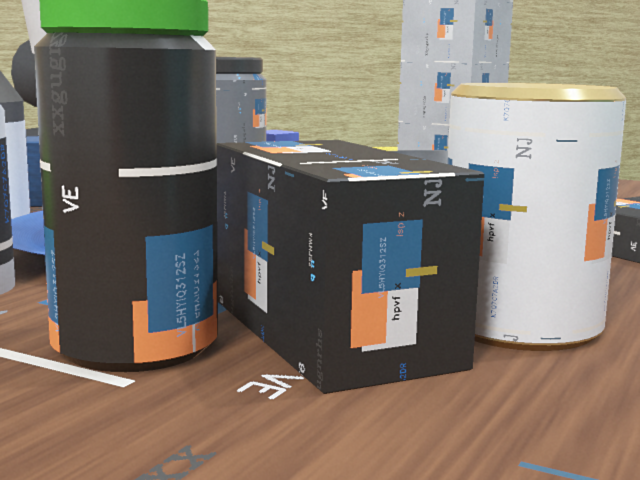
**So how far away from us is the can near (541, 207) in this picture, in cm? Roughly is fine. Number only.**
34

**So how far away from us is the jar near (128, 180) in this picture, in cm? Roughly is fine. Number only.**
31

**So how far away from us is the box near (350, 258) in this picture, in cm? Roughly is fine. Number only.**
30

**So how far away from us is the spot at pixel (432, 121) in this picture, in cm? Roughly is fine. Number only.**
73

